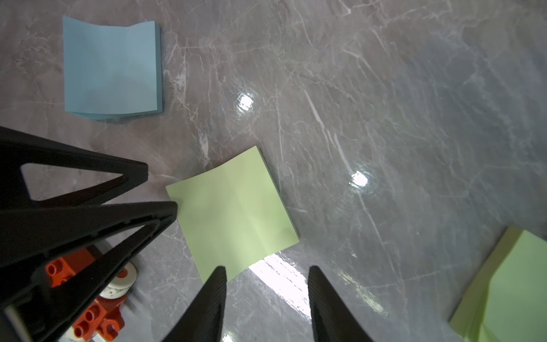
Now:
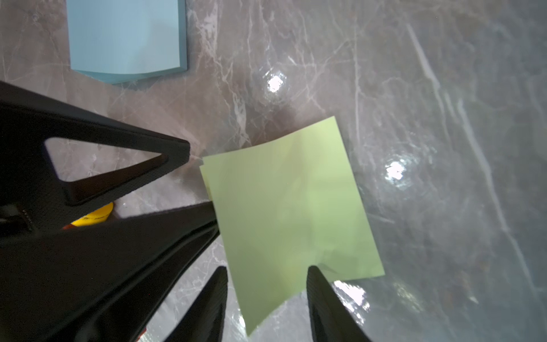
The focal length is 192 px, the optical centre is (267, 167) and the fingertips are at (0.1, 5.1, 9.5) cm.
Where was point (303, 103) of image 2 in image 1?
[247, 136]
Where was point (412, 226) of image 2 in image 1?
[317, 213]
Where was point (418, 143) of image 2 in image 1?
[316, 160]
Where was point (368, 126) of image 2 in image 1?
[287, 150]
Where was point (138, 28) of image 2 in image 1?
[122, 80]
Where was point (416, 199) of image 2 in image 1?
[318, 195]
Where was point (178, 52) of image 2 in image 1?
[155, 98]
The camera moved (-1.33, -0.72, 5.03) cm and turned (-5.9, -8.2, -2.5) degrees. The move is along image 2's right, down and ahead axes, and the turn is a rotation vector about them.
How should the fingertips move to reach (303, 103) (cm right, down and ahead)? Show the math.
In image 1: (247, 136)
Lens distortion: small
With the camera's turn undone = (247, 136) rotated by (5.9, 8.2, 2.5) degrees = (276, 115)
Shift in x = 276 - 303 = -27 px
Pixels from centre = 276 - 267 = 9 px
Depth = (focal length · move right - pixels from centre · move ahead) / shift = (192 · (-1.33) - 9 · 5.03) / (-27) = (-255.36 - 45.27) / (-27) = -300.63 / (-27) = 11.1 cm
Right of the camera ≈ 2.1 cm
Down from the camera ≈ -3.4 cm
From the fingertips = (right, down, depth) - fingertips = (2.1, -3.4, 11.1) - (0.1, 5.1, 9.5) = (2.0, -8.5, 1.6) cm
Between the fingers? no
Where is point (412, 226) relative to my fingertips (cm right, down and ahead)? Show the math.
In image 1: (317, 213)
Lens distortion: small
With the camera's turn undone = (317, 213) rotated by (5.9, 8.2, 2.5) degrees = (345, 197)
Shift in x = 345 - 412 = -67 px
Pixels from centre = 345 - 267 = 78 px
Depth = (focal length · move right - pixels from centre · move ahead) / shift = (192 · (-1.33) - 78 · 5.03) / (-67) = (-255.36 - 392.34) / (-67) = -647.7 / (-67) = 9.7 cm
Right of the camera ≈ 7.3 cm
Down from the camera ≈ 2.8 cm
From the fingertips = (right, down, depth) - fingertips = (7.3, 2.8, 9.7) - (0.1, 5.1, 9.5) = (7.2, -2.3, 0.2) cm
Between the fingers? no
